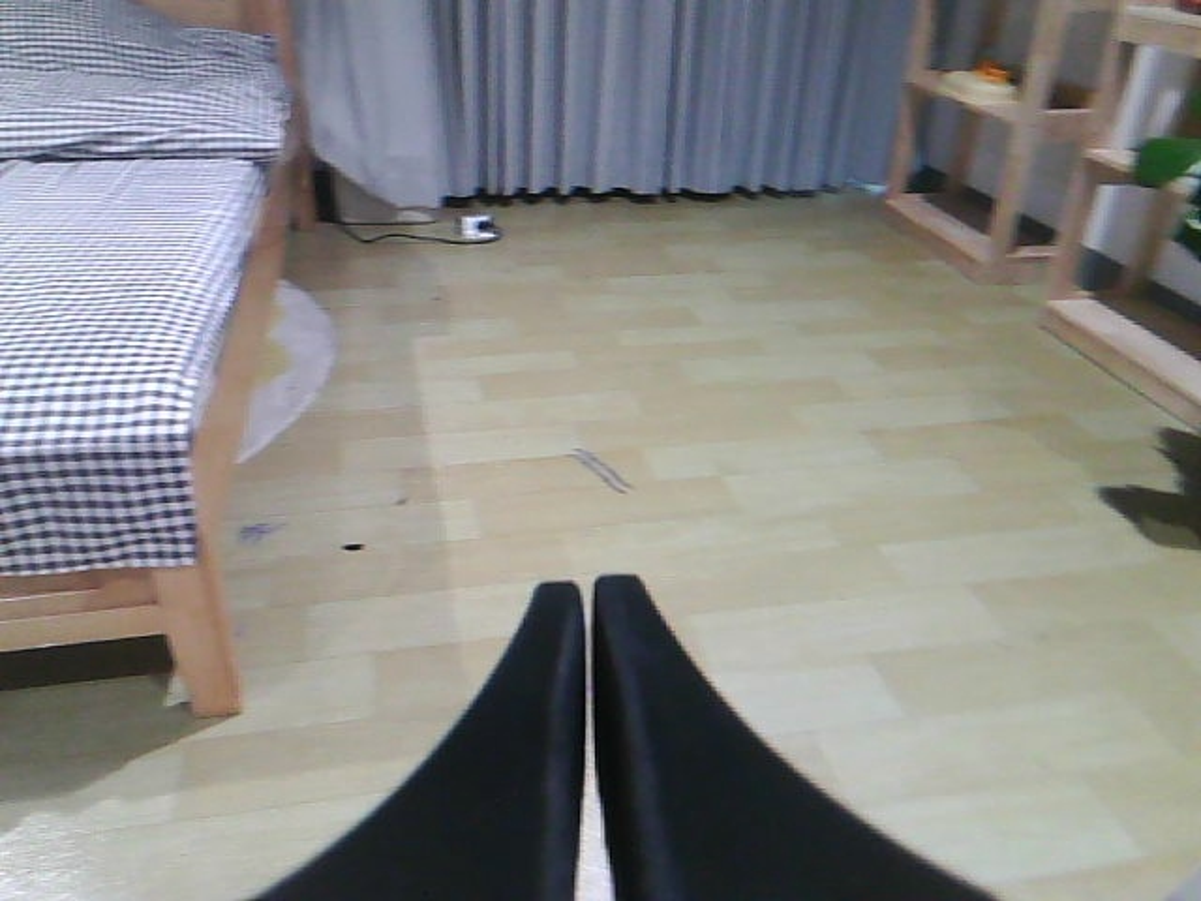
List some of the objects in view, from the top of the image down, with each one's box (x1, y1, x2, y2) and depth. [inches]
wooden bed: [0, 0, 313, 717]; 45.7 in
gray curtain: [298, 0, 914, 205]; 115.1 in
checkered mattress: [0, 0, 289, 160]; 82.7 in
wooden shelf: [886, 0, 1117, 283]; 98.1 in
checkered pillow: [0, 0, 274, 81]; 94.1 in
checkered pillow: [0, 68, 287, 161]; 73.7 in
checkered mattress: [0, 160, 265, 574]; 52.2 in
small black object: [312, 163, 342, 223]; 121.2 in
white power strip: [458, 214, 497, 242]; 119.2 in
wooden shelf: [1041, 297, 1201, 428]; 86.4 in

